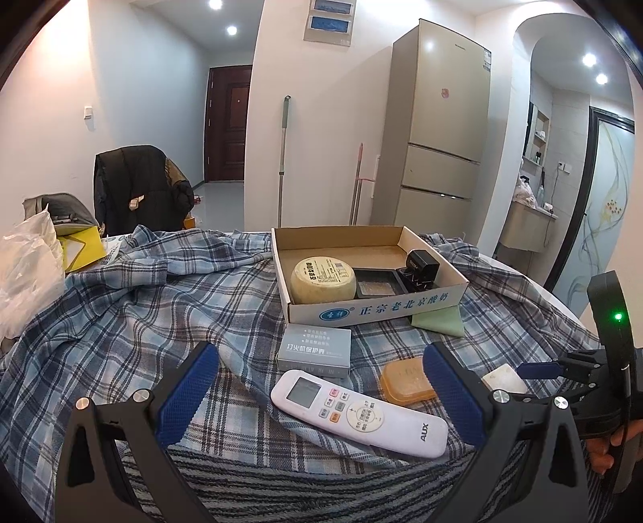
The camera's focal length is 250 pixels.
| the cardboard tray @ (x=374, y=310) camera distance | 10 in |
| the white AUX remote @ (x=358, y=410) camera distance | 7 in |
| the grey box @ (x=316, y=350) camera distance | 8 in |
| the point at (x=471, y=286) camera distance | 15 in |
| the point at (x=350, y=185) camera distance | 67 in |
